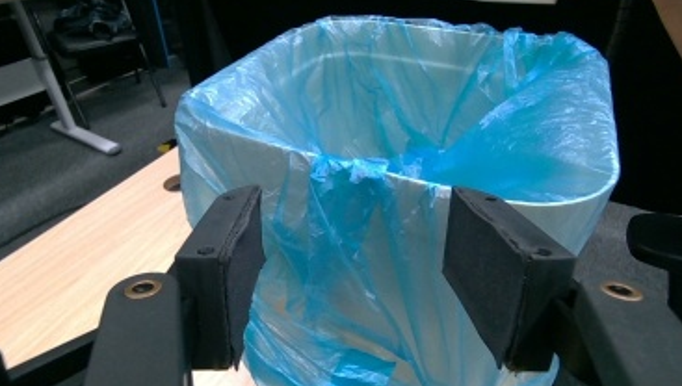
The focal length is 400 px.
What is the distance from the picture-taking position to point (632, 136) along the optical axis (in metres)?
1.173

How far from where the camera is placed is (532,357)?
7.9 centimetres

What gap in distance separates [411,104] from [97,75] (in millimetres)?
2702

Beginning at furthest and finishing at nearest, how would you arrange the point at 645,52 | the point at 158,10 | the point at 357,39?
the point at 158,10, the point at 645,52, the point at 357,39

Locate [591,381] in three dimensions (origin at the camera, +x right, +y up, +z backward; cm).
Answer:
(3.9, -3.0, -6.5)

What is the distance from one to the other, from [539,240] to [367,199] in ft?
0.155

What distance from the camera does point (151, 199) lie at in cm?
58.9

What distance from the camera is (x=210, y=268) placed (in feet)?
0.231

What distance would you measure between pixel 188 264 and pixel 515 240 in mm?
60

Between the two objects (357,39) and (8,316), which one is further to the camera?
(8,316)

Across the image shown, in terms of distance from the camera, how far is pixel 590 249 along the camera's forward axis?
1.388m

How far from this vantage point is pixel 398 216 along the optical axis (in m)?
0.111

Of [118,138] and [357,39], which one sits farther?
[118,138]

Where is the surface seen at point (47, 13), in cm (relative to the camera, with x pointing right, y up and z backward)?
(-148.7, 91.0, -195.4)

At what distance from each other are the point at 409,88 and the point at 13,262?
0.528 m

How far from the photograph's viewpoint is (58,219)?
146.7cm

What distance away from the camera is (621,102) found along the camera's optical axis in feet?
3.732

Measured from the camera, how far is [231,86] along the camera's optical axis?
194 millimetres

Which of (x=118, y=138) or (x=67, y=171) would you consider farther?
(x=118, y=138)

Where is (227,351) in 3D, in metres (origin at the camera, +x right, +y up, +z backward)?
(-0.022, -0.030, -0.075)

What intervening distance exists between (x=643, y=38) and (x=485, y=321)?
1.250 meters

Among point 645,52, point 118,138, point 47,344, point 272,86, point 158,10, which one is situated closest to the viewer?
point 272,86

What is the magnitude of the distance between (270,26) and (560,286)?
1.605 m
